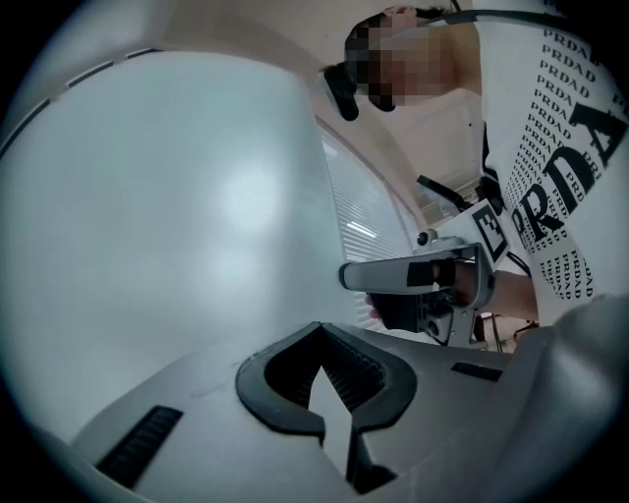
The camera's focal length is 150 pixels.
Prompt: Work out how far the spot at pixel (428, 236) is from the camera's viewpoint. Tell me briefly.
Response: Somewhere near 6.1 in.

